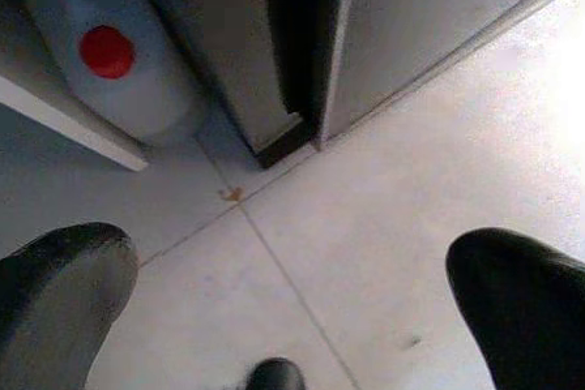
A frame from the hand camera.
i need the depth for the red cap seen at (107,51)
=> It's about 44.9 centimeters away.
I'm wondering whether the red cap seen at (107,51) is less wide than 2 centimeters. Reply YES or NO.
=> NO
